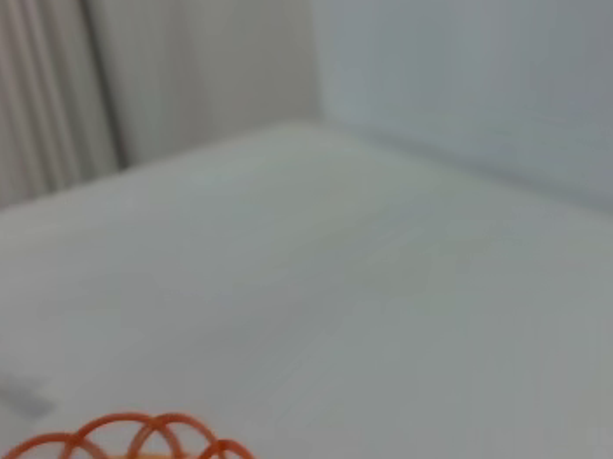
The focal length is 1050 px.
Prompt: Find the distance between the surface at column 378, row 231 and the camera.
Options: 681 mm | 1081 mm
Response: 681 mm

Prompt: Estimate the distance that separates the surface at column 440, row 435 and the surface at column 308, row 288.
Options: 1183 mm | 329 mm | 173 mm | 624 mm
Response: 173 mm

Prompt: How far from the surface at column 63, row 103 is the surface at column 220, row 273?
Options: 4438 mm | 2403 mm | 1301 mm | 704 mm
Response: 1301 mm

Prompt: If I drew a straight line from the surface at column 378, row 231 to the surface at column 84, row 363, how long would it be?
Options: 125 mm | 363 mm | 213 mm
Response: 213 mm

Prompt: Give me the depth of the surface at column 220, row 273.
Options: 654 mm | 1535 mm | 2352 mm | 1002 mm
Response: 654 mm

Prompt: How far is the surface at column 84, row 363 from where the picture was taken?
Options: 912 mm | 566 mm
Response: 566 mm

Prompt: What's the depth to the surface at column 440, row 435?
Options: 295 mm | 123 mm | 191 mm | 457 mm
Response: 457 mm

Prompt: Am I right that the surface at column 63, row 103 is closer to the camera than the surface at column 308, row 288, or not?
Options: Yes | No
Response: No

